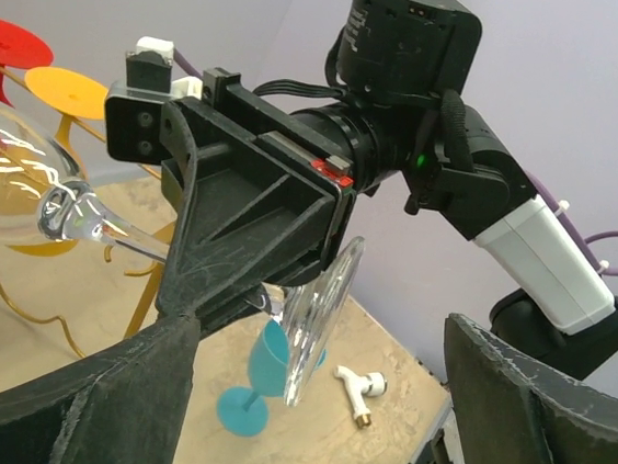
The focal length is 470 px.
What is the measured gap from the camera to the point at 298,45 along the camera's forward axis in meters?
0.966

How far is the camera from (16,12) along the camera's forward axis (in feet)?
1.991

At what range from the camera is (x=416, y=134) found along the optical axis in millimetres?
290

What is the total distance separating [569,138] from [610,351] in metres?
0.433

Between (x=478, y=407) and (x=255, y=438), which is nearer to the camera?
(x=478, y=407)

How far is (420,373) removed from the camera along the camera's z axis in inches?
35.27

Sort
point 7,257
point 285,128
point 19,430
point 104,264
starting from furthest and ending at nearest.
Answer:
point 104,264, point 7,257, point 285,128, point 19,430

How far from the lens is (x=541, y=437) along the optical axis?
73 mm

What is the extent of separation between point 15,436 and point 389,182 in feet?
2.891

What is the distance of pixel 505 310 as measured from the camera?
17.91 inches

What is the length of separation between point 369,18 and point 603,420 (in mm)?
222

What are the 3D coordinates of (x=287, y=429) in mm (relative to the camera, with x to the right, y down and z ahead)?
(-30, 283, 672)

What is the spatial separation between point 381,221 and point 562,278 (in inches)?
23.28

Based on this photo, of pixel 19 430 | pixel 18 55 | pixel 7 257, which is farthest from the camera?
pixel 7 257

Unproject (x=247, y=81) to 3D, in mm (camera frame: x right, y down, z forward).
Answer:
(-130, -320, 1025)

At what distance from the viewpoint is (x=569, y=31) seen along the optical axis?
26.88 inches

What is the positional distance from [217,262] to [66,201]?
68 millimetres

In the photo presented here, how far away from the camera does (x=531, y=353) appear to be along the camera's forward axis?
0.420 m

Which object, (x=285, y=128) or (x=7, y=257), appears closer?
(x=285, y=128)

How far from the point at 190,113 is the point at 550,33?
2.234ft

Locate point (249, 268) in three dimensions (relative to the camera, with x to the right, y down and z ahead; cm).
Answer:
(-2.1, 1.3, 17.4)

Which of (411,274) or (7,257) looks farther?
(411,274)

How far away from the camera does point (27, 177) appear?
0.190 m
